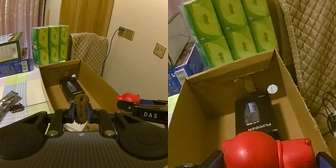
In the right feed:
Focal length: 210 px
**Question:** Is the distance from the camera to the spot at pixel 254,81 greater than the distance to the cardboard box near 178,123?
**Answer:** yep

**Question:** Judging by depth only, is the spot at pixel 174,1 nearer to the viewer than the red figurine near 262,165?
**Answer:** nope

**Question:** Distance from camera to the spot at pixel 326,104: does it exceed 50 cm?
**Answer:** yep

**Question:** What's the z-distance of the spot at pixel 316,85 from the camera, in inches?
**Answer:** 33.0 in, roughly.

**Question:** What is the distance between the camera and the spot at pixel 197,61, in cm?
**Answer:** Around 75.5 cm.

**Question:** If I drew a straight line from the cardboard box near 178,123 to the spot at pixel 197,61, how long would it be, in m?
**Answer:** My estimate is 0.416 m.

